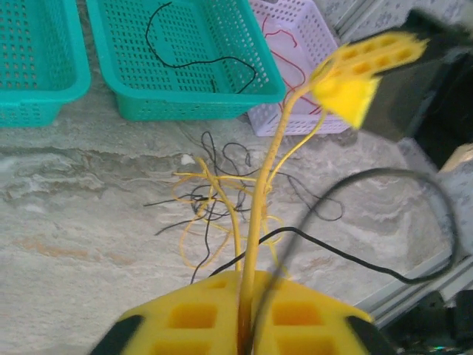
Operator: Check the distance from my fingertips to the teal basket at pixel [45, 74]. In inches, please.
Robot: 16.8
